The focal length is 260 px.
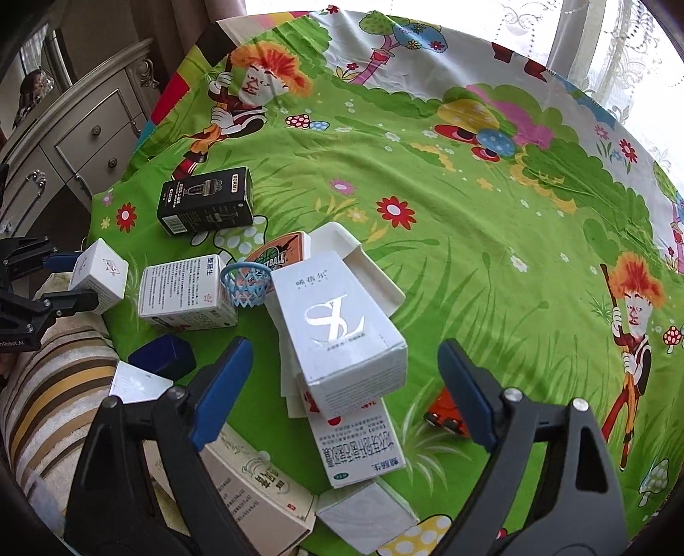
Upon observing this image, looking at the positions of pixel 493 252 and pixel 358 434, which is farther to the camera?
pixel 493 252

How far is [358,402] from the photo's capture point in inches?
4.06

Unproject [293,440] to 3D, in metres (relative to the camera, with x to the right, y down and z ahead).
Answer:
(-0.035, 0.113, 0.141)

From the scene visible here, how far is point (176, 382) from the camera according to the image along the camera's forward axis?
0.152 meters

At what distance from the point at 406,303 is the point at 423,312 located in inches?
0.59

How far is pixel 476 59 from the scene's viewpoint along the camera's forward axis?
11.01 inches

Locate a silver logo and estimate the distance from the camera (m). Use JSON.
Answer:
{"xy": [338, 329], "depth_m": 0.106}

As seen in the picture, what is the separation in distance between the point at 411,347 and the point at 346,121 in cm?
28.9

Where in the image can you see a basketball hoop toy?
(248, 282)

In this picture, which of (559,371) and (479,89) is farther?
(479,89)

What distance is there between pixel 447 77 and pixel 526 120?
13.2 centimetres

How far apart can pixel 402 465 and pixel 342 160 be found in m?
0.273

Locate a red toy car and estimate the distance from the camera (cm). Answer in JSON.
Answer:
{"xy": [449, 413], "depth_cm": 12.2}

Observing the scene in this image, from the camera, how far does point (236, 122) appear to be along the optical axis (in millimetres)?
297

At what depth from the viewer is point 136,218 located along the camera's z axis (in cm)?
21.4

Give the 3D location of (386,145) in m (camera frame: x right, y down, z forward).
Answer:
(0.047, -0.142, 0.284)

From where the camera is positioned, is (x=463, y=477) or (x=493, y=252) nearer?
(x=463, y=477)

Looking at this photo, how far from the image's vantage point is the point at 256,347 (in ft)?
0.565

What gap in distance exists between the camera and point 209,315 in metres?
0.154

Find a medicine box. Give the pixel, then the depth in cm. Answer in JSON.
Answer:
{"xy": [359, 441], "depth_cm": 11.0}

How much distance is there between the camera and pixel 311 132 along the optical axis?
0.288 metres
